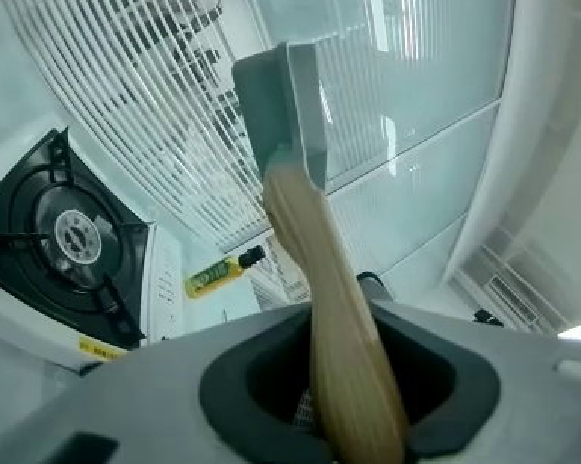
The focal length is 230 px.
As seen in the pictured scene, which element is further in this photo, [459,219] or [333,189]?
[459,219]

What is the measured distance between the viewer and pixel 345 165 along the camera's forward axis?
79.8cm

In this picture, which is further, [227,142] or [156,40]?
[227,142]

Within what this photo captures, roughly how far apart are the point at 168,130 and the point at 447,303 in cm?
396.1

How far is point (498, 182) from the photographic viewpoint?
4.589ft

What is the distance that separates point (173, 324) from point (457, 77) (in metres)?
1.148

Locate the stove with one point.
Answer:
(50, 247)

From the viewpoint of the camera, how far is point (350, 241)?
1171mm

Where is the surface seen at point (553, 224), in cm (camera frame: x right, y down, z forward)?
(274.0, 5.7, 145.9)

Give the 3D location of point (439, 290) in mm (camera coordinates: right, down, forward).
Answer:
(2337, 1048, 3195)

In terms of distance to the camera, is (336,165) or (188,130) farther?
(336,165)

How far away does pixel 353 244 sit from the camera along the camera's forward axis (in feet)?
3.961

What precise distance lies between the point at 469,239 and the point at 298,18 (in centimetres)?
270.0

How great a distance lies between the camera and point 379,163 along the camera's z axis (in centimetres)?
84.0

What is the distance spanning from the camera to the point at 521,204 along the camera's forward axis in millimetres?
1804

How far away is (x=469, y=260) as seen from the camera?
2.880 metres

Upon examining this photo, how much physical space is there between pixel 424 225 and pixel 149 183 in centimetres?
152.9

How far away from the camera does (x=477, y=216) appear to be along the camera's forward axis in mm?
1701
